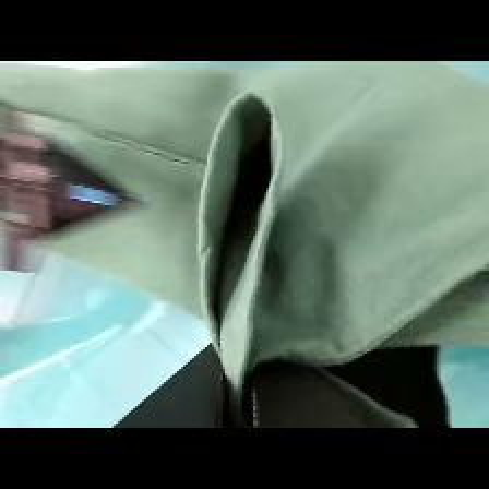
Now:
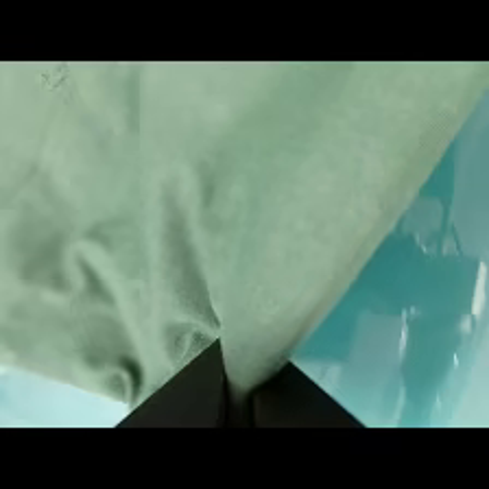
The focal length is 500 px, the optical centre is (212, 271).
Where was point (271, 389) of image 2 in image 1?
on the gripper
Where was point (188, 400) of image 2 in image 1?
on the gripper
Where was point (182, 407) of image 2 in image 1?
on the gripper
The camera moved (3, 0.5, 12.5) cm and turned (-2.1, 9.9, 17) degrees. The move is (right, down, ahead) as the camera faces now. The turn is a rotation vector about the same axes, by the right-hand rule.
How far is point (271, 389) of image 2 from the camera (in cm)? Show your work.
Match in image 1: it moves with the camera, so can't triangulate
Depth by eye ~ 12.3 cm
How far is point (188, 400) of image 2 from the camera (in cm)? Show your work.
Match in image 1: it moves with the camera, so can't triangulate
Depth by eye ~ 11.6 cm
